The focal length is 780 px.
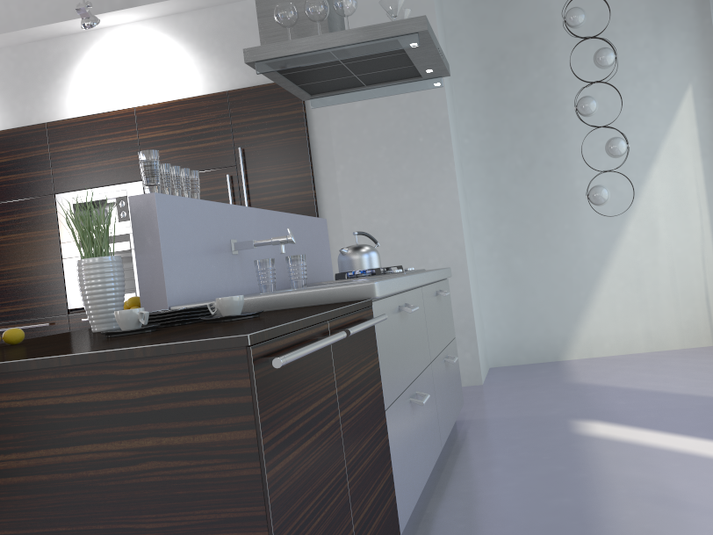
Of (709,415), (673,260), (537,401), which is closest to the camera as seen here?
(709,415)

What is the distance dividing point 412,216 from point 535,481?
3007 millimetres

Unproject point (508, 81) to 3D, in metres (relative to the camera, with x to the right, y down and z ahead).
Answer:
(1.30, -1.59, 6.56)

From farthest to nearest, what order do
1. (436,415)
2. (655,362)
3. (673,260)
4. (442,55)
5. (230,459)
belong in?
(673,260), (655,362), (442,55), (436,415), (230,459)

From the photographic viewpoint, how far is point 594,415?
14.0 ft

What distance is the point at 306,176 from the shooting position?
6.03m

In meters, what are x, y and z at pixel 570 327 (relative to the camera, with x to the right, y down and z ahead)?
(1.80, 0.50, 6.49)

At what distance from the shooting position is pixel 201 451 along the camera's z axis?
1480mm

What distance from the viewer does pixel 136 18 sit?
632 cm

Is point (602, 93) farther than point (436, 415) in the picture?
Yes

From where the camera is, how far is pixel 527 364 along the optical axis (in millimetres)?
6577

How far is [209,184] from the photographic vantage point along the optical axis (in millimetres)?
6209

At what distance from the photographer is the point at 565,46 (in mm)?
6449

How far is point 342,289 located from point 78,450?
1.15 m

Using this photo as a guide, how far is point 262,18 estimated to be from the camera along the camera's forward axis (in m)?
4.08

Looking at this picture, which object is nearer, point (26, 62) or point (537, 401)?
point (537, 401)

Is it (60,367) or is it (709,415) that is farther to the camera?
(709,415)

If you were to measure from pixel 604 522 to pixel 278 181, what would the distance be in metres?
4.04

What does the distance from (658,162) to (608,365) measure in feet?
5.71

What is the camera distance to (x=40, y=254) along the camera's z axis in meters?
6.56

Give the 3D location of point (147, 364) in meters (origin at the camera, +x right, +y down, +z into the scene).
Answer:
(-0.40, 0.18, 1.50)

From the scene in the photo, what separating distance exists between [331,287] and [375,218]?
346 cm

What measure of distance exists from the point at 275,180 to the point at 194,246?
126 inches
